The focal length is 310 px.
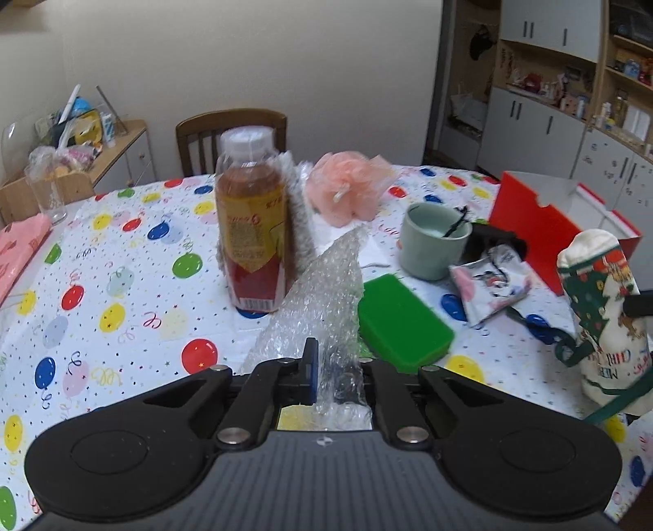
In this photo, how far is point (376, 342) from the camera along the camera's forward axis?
10.51 inches

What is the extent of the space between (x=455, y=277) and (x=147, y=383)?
338 mm

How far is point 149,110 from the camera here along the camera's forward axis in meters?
0.911

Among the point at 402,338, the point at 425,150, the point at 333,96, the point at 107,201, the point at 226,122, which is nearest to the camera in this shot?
the point at 402,338

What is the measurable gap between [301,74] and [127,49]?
69.8 centimetres

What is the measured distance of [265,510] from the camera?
0.037 meters

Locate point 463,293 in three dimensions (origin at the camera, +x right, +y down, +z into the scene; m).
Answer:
(0.155, 0.024, 0.314)

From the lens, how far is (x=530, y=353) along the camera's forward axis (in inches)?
10.91

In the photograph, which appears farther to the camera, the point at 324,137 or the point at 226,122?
the point at 324,137

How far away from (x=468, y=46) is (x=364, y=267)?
3.139 m

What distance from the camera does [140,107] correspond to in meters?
0.889

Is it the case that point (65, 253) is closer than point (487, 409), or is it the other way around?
point (487, 409)

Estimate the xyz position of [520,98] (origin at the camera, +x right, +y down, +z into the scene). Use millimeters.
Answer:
(1490, -1316, 1673)

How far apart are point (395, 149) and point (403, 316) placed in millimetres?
1244

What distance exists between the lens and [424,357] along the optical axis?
0.806 feet

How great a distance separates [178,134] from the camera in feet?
3.193

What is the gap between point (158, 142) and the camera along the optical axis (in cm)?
100.8

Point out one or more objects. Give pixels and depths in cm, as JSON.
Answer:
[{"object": "balloon-print tablecloth", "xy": [122, 286], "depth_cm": 33.1}, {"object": "tea bottle", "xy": [255, 220], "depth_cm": 24.3}, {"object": "printed pouch", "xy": [494, 281], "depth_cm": 32.7}, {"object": "pink bath pouf", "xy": [349, 188], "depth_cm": 41.1}]
